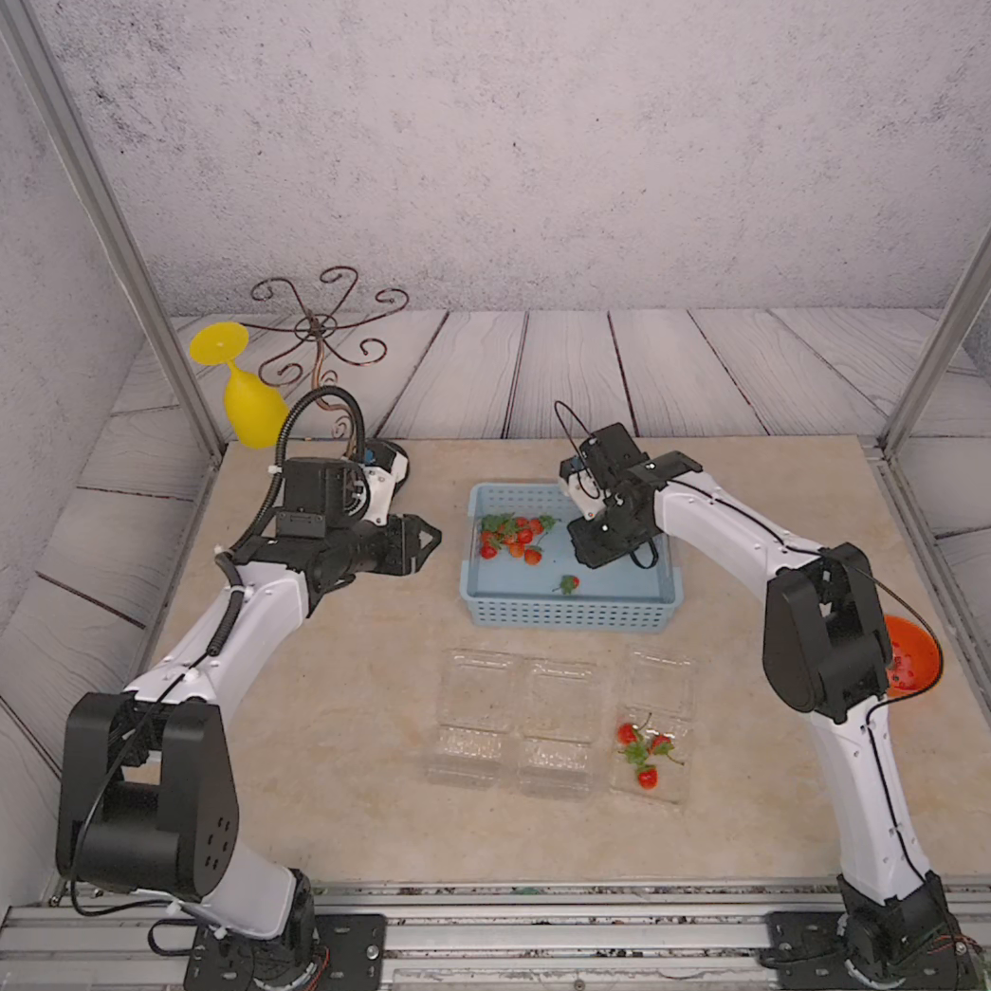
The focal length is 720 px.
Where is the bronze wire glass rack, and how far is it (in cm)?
(320, 329), 93.9 cm
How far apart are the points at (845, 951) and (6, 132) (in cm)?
123.8
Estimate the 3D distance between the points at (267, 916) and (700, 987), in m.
0.444
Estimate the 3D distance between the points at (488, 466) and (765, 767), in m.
0.632
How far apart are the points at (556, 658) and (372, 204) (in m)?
0.656
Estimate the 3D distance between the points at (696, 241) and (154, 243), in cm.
75.0
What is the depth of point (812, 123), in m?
0.879
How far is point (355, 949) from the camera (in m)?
0.742
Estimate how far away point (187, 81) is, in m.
0.838
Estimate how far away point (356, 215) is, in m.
0.969
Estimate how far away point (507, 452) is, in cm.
122.9
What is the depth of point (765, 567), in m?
0.616
